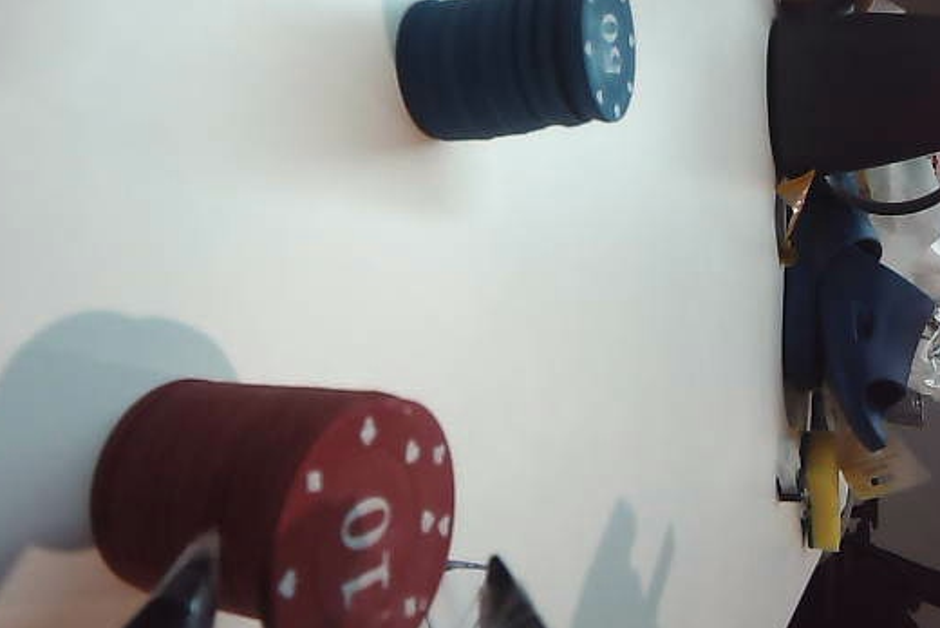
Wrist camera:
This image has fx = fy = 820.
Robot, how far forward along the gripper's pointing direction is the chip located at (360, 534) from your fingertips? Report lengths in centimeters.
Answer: approx. 2 centimeters
